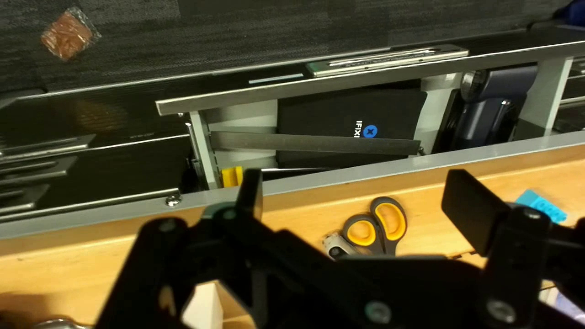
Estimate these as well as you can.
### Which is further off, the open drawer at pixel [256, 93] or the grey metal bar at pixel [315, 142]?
the grey metal bar

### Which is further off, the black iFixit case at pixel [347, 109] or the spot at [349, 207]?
the black iFixit case at pixel [347, 109]

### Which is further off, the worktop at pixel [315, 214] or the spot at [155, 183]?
the spot at [155, 183]

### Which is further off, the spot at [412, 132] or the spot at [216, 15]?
the spot at [216, 15]

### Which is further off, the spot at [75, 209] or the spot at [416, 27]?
the spot at [416, 27]

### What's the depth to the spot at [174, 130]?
around 64.7 centimeters

